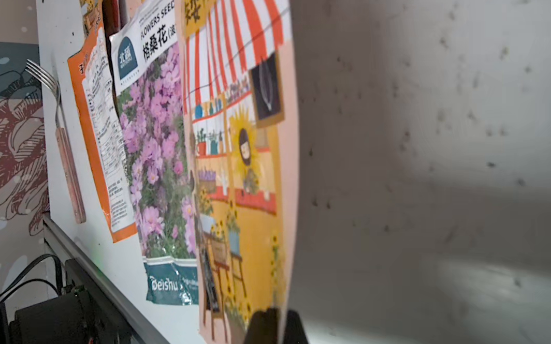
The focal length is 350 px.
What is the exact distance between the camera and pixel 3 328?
1.025 feet

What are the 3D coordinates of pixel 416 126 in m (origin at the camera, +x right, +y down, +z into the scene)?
(0.039, -0.012, 0.096)

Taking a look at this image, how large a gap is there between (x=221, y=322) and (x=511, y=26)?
5.21 inches

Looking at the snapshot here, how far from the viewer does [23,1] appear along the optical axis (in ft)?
1.795

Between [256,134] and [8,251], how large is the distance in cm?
66.3

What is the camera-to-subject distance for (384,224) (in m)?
0.109

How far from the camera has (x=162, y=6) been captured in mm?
182

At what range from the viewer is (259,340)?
8.6 cm

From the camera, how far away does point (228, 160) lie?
0.413 feet

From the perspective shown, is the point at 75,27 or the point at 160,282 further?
the point at 75,27

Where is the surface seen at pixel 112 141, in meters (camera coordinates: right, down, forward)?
(-0.135, -0.024, 0.286)

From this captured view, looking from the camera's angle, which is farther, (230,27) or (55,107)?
(55,107)

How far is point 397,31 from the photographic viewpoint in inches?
3.73

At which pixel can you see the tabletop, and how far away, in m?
(525,91), 0.076 m

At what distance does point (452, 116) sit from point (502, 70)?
0.048 ft

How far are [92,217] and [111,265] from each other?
2.49 inches

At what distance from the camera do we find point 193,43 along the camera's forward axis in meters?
0.147

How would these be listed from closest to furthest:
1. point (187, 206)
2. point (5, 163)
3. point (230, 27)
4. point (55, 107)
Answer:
point (230, 27), point (187, 206), point (55, 107), point (5, 163)
